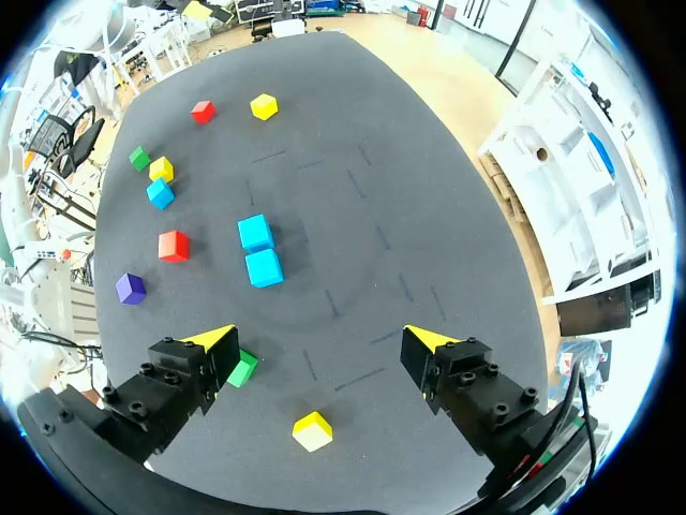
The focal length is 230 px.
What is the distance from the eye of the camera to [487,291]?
244mm

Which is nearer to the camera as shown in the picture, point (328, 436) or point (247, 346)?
point (328, 436)

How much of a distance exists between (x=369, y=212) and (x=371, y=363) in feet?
0.573

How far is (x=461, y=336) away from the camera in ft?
0.747

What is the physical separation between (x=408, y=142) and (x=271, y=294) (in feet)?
0.962

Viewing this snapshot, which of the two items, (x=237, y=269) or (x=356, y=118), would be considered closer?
(x=237, y=269)

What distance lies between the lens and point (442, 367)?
65mm

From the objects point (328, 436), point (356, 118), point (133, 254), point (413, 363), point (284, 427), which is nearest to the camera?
point (413, 363)

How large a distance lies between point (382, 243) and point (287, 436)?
0.256 meters

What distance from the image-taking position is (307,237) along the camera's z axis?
0.852ft

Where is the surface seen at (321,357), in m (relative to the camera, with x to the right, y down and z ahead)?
(-0.008, 0.114, 0.222)

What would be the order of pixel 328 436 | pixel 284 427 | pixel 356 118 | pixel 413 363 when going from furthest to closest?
1. pixel 356 118
2. pixel 284 427
3. pixel 328 436
4. pixel 413 363

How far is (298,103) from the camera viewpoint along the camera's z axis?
328 mm

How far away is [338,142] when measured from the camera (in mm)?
302

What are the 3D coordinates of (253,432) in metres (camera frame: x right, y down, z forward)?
(-0.088, 0.214, 0.190)

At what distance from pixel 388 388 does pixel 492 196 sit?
316 millimetres

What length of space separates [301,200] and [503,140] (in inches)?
58.47

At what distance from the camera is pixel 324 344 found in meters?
0.226

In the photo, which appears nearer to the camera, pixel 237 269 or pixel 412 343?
pixel 412 343

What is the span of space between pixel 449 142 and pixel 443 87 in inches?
74.96

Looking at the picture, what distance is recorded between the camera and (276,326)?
230mm

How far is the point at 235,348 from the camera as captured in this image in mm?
103

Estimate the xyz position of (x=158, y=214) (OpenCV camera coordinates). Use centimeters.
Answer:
(-25.5, -5.4, 26.6)
